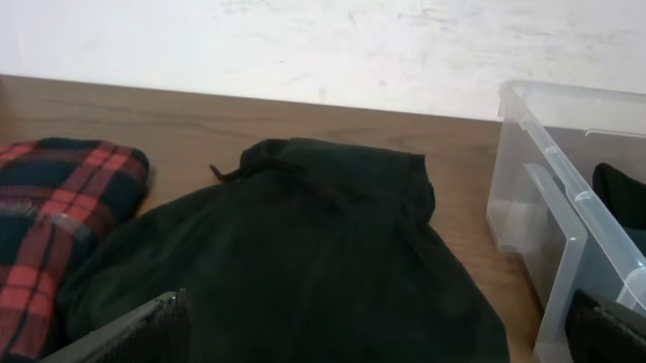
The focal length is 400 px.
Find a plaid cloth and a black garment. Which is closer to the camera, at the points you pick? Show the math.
Plaid cloth: pixel (60, 184), depth ≈ 31.9 cm
Black garment: pixel (338, 303), depth ≈ 25.5 cm
Depths: 25.5 < 31.9
Answer: black garment
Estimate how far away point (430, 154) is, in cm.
52.0
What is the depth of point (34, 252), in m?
0.256
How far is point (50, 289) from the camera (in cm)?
24.7
